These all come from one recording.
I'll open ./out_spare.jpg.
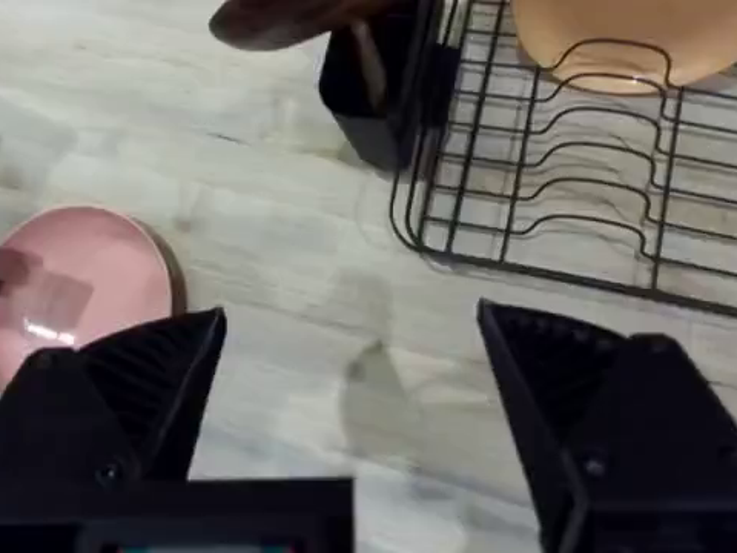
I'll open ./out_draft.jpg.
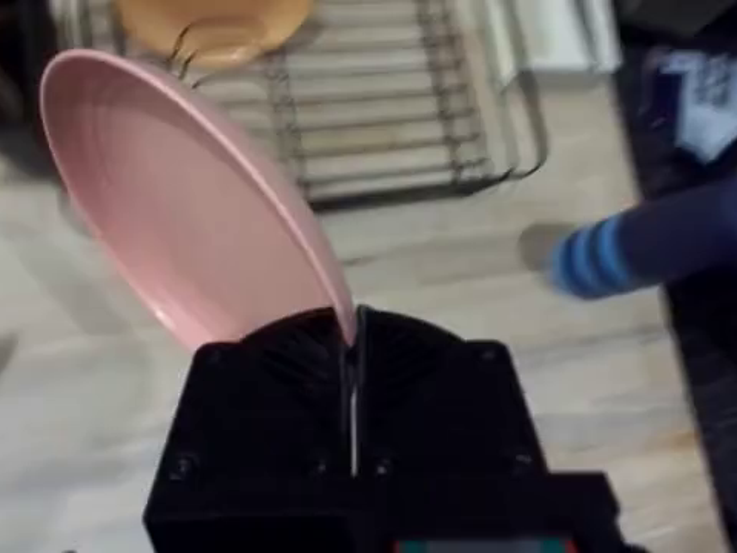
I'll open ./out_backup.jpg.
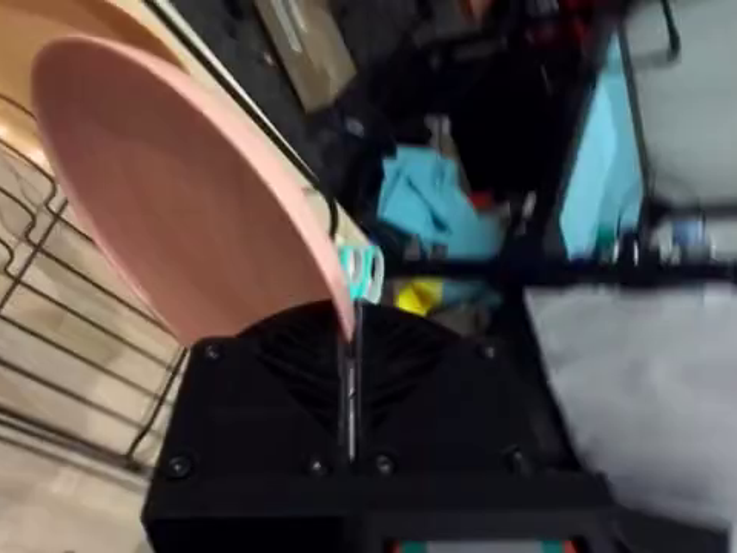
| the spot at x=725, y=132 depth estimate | 2.526 metres |
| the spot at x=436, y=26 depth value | 2.892 metres |
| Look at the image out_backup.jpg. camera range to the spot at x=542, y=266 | 1.440 metres |
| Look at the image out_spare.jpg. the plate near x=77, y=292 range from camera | 0.476 metres |
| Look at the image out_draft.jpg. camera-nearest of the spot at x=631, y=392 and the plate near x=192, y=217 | the plate near x=192, y=217 |
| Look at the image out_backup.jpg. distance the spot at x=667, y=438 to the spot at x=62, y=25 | 1.351 metres |
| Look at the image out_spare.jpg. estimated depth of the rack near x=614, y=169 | 0.450 metres |
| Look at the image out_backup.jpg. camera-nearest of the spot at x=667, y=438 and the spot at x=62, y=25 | the spot at x=62, y=25 |
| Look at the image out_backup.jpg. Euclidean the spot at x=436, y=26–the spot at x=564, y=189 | 1.657 metres |
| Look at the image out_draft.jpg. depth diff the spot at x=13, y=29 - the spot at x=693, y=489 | -0.183 metres |
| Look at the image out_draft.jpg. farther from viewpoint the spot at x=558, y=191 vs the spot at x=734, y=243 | the spot at x=558, y=191 |
